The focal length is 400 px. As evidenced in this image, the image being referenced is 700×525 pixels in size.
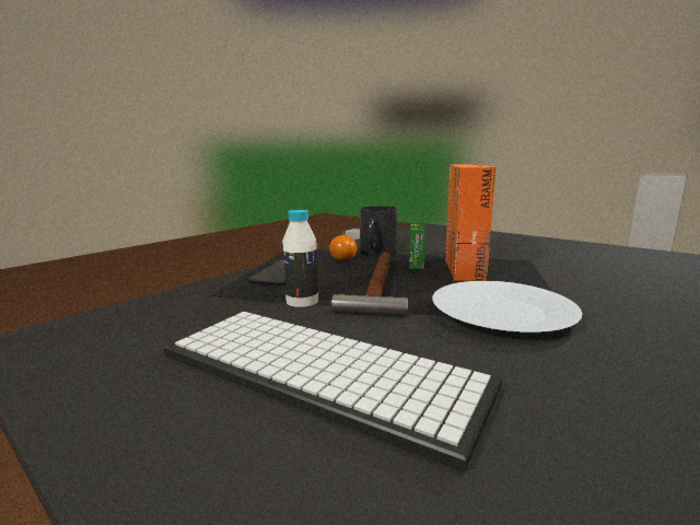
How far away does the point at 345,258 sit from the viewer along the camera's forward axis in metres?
0.865

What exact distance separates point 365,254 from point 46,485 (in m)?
0.714

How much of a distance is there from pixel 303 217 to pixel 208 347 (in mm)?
236

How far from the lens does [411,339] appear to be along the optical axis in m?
0.514

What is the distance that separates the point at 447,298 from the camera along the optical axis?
621 millimetres

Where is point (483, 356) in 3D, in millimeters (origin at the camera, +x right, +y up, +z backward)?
(157, -110, -470)

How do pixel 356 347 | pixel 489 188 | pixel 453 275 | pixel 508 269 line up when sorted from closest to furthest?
pixel 356 347 → pixel 489 188 → pixel 453 275 → pixel 508 269

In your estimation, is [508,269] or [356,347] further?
[508,269]

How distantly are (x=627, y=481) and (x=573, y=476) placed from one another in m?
0.036

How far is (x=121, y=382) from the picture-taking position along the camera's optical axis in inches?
16.77

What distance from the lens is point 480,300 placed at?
63.2 cm

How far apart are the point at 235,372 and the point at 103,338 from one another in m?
0.236

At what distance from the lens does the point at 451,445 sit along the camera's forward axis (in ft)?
1.010

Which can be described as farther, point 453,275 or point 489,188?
point 453,275

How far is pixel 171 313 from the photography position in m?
0.610

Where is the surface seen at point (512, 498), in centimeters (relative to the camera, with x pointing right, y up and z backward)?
(11.2, -16.3, -27.8)

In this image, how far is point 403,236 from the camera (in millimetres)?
1135

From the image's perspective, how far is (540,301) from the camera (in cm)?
61.1

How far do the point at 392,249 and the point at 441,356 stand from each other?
47.9 cm

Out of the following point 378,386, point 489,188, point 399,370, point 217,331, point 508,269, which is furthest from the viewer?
point 508,269

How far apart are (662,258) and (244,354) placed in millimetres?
912

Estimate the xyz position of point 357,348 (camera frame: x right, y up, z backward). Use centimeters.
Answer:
(0.8, -9.8, -45.7)

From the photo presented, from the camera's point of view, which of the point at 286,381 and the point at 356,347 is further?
the point at 356,347
